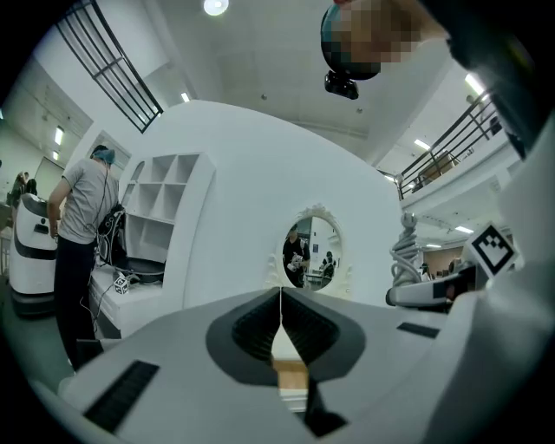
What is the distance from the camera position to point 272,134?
1285mm

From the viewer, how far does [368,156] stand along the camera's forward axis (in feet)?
14.695

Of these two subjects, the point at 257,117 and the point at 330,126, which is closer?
the point at 257,117

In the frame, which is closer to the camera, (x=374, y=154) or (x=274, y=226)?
(x=274, y=226)

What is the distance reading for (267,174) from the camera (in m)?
1.136

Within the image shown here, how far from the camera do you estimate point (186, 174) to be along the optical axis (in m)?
1.091

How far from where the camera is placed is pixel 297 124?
4323 mm

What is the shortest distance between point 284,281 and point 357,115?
5.606 metres

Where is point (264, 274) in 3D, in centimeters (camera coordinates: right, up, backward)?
(-10.4, -37.9, -91.2)

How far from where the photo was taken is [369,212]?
1.014 metres

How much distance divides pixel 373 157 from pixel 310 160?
5.202 m

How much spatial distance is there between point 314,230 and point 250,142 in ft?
3.667

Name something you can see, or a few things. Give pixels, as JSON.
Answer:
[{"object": "drawer", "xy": [291, 375]}, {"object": "grey shirt", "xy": [82, 208]}]

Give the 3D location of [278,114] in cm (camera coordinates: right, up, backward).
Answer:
(1.4, 400.4, -401.7)

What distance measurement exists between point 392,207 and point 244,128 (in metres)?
1.821

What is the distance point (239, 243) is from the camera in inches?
38.53

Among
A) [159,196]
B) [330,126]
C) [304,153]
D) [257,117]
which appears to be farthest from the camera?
[330,126]

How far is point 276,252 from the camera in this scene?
2.978ft
